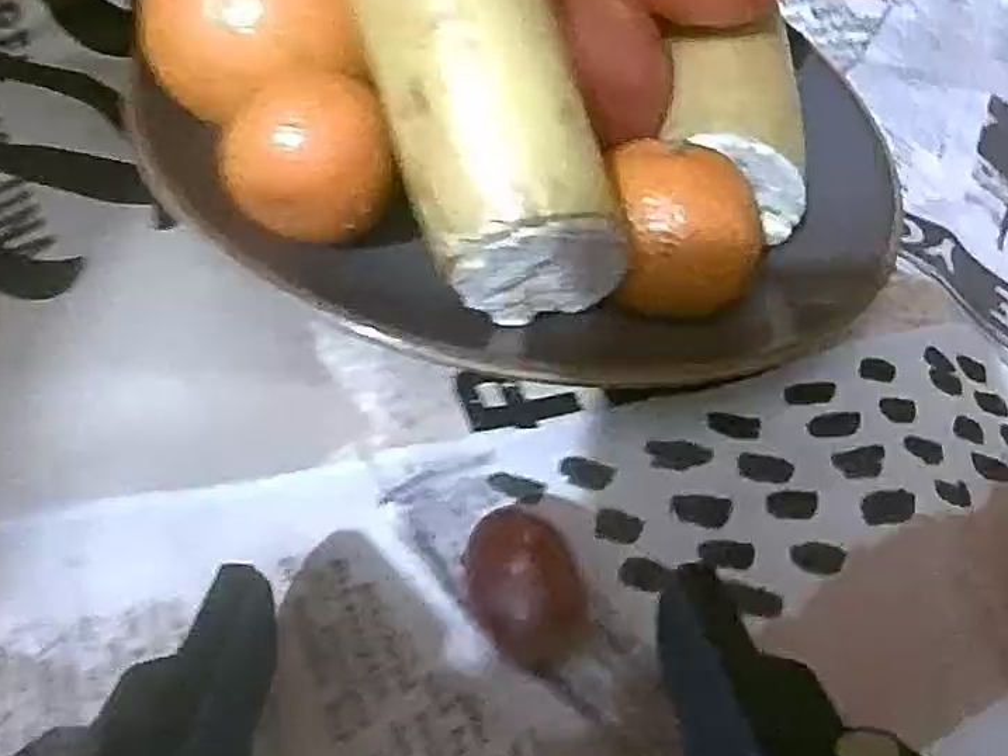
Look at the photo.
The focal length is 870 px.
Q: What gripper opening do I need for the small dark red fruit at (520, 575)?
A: 1.8 cm
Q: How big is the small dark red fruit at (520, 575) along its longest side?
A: 2.6 cm
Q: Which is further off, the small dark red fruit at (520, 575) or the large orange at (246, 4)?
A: The large orange
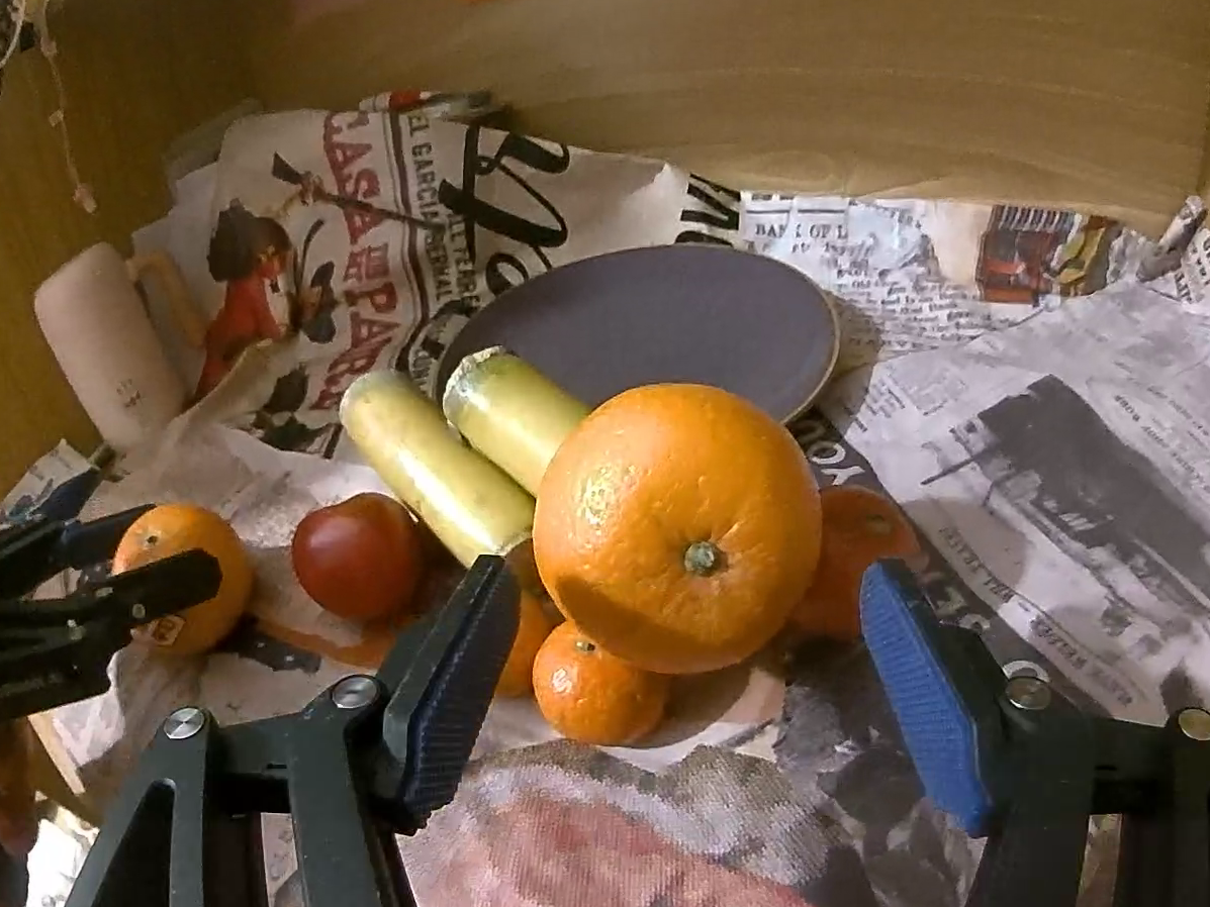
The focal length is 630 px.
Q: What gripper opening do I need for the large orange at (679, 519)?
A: 6.0 cm
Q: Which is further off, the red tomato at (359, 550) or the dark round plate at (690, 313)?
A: The dark round plate
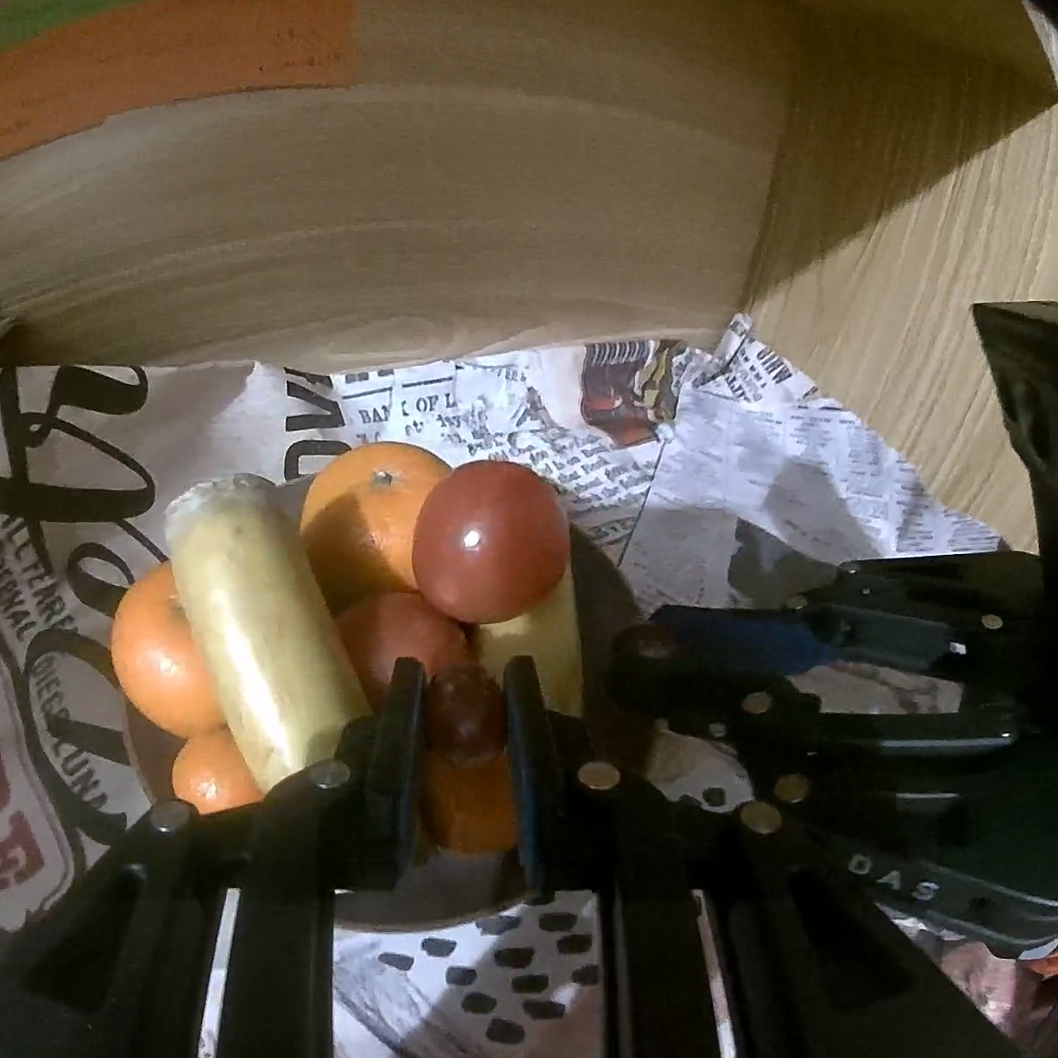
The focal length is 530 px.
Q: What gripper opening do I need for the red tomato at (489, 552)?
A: 4.4 cm
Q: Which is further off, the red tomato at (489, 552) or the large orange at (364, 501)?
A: The large orange
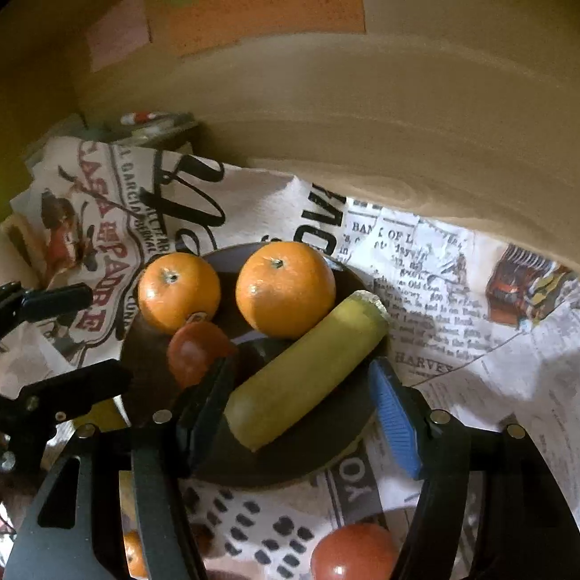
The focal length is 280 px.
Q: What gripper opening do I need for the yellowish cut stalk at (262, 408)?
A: 3.4 cm
